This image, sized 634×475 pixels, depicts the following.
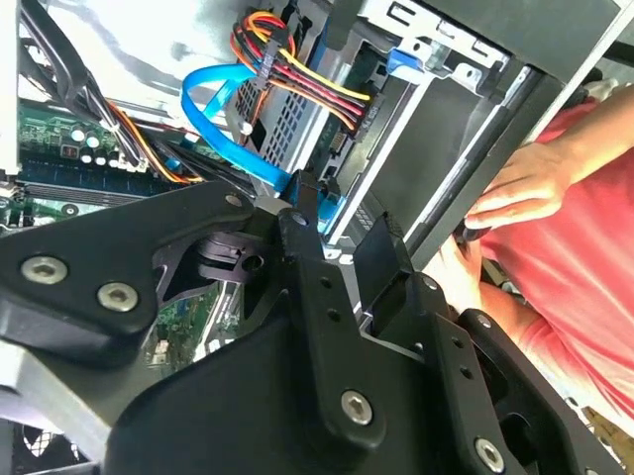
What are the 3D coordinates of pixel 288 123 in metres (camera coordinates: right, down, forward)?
(-0.015, -0.062, 0.217)

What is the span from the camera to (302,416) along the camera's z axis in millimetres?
64

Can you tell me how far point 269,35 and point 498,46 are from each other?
3.82 inches

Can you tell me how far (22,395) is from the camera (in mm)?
64

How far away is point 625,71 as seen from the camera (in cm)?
88.3

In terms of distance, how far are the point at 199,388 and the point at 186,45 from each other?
0.278 metres

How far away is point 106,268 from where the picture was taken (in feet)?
0.228

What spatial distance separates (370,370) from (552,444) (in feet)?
0.152

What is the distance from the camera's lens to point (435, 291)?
4.62 inches

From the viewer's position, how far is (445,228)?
9.26 inches

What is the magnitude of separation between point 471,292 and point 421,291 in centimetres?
47.4

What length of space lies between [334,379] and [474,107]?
0.203 m

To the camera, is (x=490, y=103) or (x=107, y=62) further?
(x=107, y=62)

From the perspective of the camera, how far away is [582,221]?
2.055 ft

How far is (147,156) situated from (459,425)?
0.236 meters

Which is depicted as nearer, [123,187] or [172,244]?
[172,244]

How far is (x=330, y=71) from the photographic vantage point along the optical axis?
0.602ft

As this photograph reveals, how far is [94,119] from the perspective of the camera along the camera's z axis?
0.224 meters

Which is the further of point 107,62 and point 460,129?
point 107,62

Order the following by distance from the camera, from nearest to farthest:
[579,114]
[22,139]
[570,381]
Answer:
[22,139]
[579,114]
[570,381]

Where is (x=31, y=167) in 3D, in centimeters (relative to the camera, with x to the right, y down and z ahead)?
(-19.4, -4.7, 26.5)

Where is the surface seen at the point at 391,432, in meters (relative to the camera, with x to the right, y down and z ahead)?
(0.014, 0.035, 0.069)

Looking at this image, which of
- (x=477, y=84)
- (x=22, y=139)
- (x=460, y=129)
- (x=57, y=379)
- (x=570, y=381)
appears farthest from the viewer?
(x=570, y=381)
